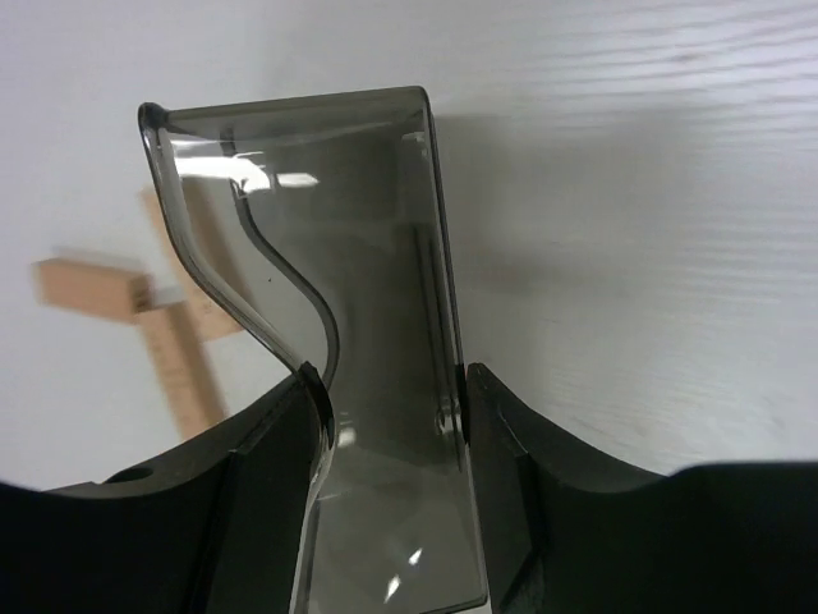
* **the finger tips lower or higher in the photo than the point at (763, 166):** Lower.
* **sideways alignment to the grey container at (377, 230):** 4 millimetres left.
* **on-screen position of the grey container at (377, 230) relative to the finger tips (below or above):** Above.
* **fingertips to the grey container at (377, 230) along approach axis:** 20 millimetres.
